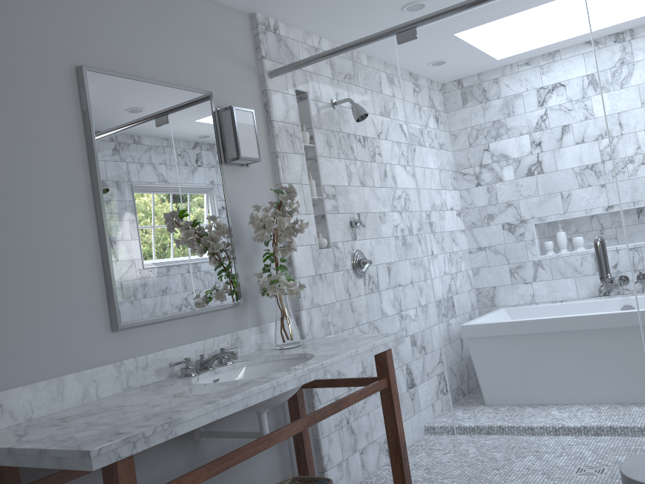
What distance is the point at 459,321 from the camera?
651cm

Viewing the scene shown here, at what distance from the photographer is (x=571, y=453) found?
4679 millimetres

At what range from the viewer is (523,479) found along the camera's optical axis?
454cm

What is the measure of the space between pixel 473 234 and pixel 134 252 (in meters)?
5.12

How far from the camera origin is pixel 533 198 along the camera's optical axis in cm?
677

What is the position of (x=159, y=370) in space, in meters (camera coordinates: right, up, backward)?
(-0.62, -0.49, -2.53)

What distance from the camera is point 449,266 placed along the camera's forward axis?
6.71m

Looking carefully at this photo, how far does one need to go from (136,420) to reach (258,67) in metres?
2.09

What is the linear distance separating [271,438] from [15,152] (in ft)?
4.12

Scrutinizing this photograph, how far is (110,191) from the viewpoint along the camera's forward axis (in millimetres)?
2454

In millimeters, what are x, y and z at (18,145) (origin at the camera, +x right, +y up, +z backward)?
(-1005, 319, -2202)

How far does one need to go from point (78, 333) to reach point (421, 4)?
247 cm

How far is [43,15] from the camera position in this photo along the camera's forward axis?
2353 millimetres

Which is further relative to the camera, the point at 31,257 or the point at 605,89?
the point at 605,89

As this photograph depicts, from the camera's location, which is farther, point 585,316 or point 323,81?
point 323,81

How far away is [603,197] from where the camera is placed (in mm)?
6402

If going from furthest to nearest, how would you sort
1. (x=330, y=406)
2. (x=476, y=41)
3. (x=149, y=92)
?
(x=476, y=41) > (x=149, y=92) > (x=330, y=406)

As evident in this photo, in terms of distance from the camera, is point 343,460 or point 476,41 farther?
point 476,41

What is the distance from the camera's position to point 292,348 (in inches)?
115

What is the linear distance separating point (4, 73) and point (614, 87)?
20.5ft

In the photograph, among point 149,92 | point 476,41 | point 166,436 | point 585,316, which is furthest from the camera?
point 476,41

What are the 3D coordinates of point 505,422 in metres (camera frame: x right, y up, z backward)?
(1.49, -1.47, -5.33)

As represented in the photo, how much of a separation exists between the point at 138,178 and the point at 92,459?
129cm
